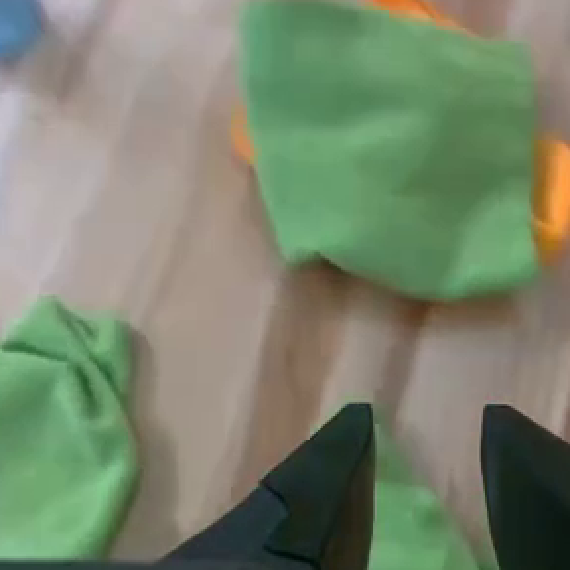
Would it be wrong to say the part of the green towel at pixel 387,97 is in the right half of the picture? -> no
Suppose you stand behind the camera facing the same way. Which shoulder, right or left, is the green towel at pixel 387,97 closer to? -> right
